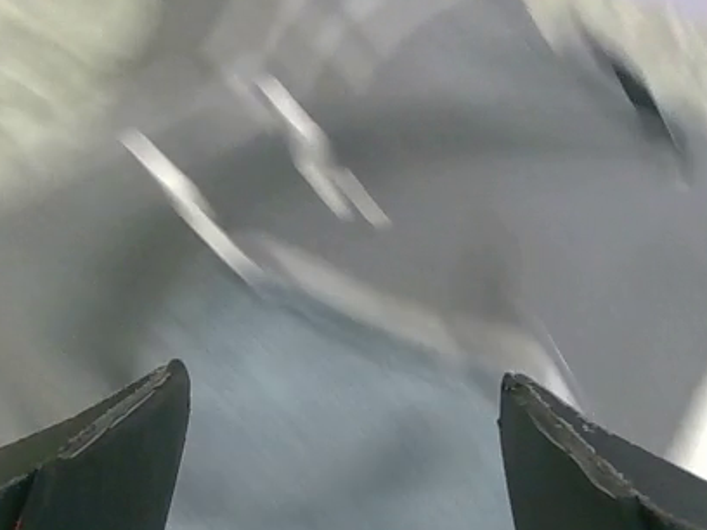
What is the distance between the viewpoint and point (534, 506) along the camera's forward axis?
0.382ft

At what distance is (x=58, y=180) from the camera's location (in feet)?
1.24

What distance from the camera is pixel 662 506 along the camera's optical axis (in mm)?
75

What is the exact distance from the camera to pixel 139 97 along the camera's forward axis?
0.41 m

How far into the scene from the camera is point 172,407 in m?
0.14

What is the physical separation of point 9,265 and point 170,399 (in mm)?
265

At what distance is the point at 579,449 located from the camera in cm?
9.7

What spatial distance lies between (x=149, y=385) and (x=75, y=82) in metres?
0.31

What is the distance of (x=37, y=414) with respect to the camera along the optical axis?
336mm

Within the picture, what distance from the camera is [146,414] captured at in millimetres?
121

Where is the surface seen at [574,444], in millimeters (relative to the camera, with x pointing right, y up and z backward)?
(33, -27, -100)

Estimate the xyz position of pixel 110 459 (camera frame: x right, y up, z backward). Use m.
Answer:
(-0.038, -0.031, -0.106)

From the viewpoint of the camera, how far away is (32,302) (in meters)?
0.35

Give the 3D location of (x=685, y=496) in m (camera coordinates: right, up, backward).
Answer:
(0.040, -0.028, -0.079)

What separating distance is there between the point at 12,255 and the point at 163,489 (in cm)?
27.2
